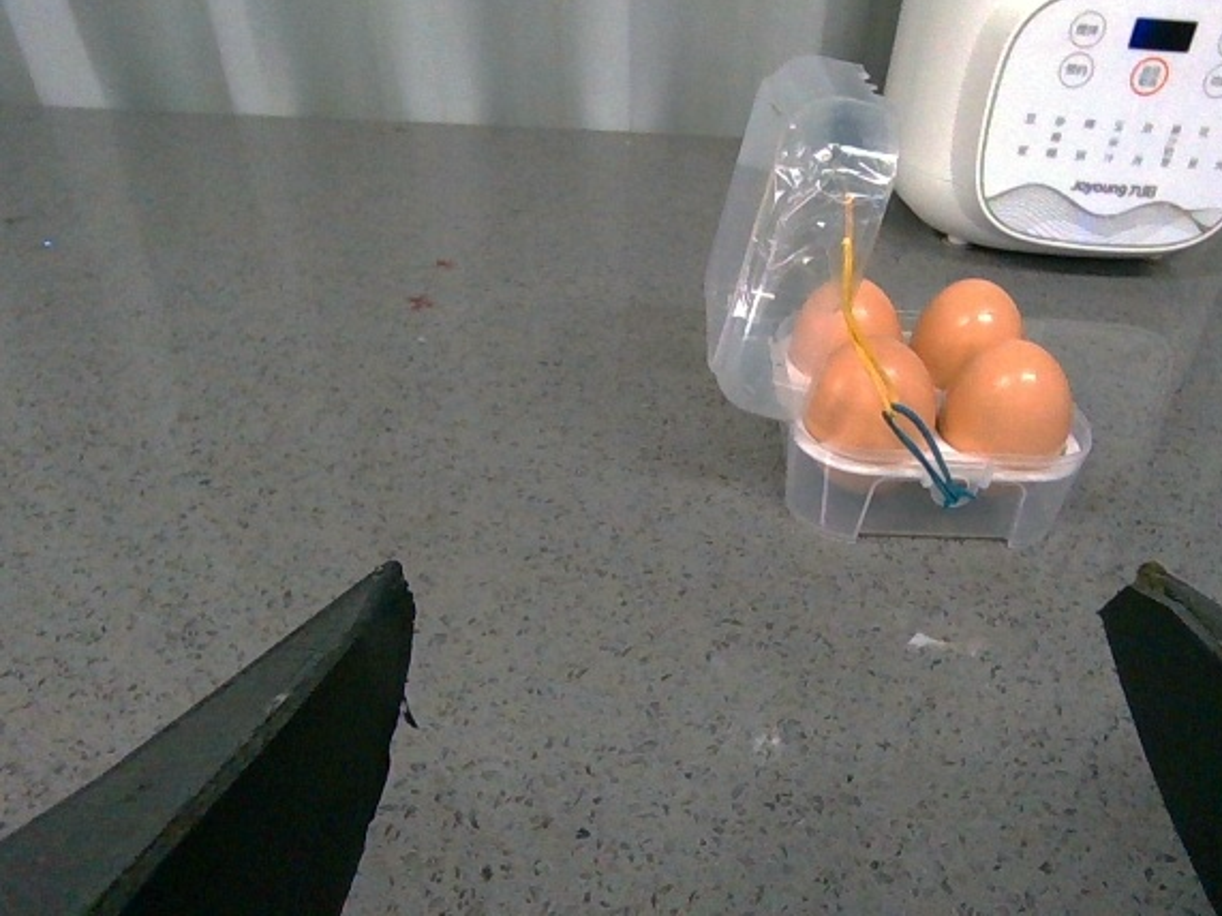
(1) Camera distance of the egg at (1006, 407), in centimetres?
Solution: About 26.6 cm from the camera.
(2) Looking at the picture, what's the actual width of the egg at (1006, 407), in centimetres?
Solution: I'd estimate 3.7 cm.
